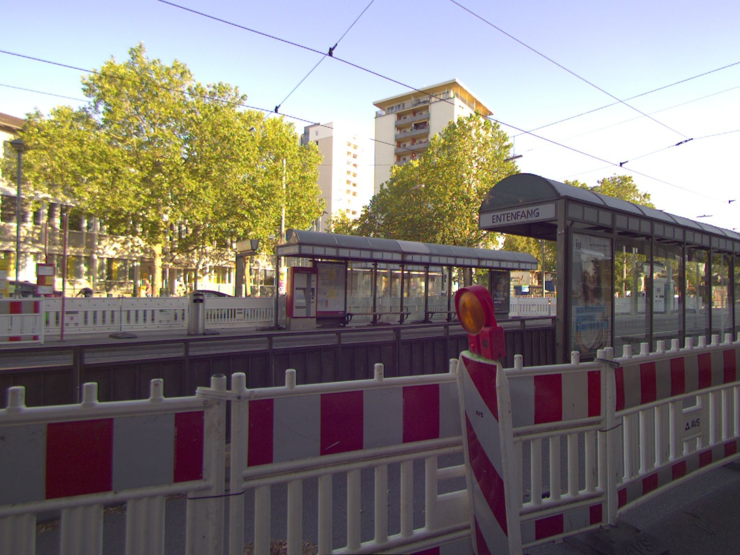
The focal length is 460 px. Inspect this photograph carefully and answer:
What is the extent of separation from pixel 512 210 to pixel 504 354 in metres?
2.43

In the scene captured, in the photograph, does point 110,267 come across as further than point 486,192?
Yes

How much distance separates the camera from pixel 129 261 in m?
41.0

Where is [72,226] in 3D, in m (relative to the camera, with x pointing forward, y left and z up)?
(36.57, 23.52, 3.84)

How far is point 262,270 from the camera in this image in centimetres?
5500

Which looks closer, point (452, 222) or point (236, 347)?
point (236, 347)

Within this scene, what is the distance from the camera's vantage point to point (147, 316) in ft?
42.2

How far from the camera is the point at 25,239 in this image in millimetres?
33636

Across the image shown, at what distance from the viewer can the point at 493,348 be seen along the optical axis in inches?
227

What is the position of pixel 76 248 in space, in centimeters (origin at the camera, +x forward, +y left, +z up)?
(3663, 2329, 223)

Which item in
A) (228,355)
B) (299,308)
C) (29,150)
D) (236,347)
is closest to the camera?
(228,355)

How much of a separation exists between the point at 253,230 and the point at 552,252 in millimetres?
34524

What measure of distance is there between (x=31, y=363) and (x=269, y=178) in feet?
81.2

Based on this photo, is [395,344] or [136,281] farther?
[136,281]

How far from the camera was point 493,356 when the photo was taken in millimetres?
5752

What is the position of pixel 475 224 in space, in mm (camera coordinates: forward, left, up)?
(7793, -1819, 880)

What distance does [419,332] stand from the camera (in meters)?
14.9

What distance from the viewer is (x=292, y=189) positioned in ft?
128

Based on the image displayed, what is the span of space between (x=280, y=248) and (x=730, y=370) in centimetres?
1219

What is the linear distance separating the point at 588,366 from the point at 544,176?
9.46 feet

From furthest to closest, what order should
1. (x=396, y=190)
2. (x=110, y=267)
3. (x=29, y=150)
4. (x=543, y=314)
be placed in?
1. (x=396, y=190)
2. (x=110, y=267)
3. (x=29, y=150)
4. (x=543, y=314)

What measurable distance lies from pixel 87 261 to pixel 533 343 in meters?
40.7

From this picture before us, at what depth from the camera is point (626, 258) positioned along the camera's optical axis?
25.2 feet
